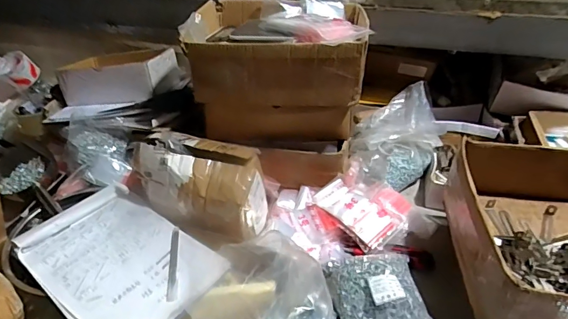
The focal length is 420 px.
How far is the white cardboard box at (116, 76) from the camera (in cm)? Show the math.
Edges: (57, 79), (177, 66)
Physical size ≈ 29.7 cm
Apparent size = sqrt((177 - 57)^2 + (79 - 66)^2) = 121 px
Depth = focal length * physical size / apparent size = 420 * 29.7 / 121 = 103.1 cm
